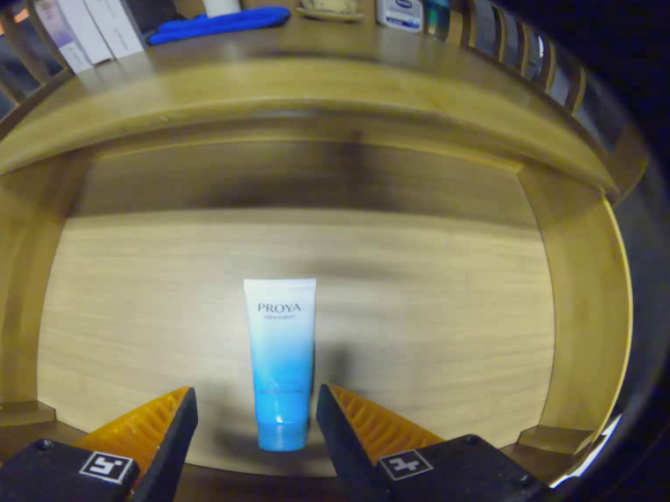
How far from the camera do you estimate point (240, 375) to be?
0.541 ft

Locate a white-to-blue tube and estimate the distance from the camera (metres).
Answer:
(281, 360), 0.164 metres

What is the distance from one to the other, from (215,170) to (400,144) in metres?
0.181

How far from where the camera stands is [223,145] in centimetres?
24.4

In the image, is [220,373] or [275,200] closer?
[220,373]

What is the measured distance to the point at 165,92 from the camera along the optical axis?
0.356 ft

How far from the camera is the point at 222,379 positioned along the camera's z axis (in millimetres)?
160

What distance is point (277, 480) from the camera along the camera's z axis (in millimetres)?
129

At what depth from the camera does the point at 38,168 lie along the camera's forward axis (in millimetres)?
139

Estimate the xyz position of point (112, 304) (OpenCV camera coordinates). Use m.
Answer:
(-0.169, 0.045, 0.165)

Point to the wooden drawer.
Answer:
(5, 302)

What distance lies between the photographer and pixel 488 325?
0.199 meters

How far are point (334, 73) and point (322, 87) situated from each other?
21mm

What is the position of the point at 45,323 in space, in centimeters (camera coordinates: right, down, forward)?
(-25.1, 6.9, 14.2)

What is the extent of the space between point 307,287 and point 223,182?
0.127m

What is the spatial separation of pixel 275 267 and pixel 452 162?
223mm

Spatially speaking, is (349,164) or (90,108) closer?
(90,108)

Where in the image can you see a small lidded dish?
(329, 2)

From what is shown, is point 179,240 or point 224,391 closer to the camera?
point 224,391

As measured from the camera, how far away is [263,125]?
9.21 inches
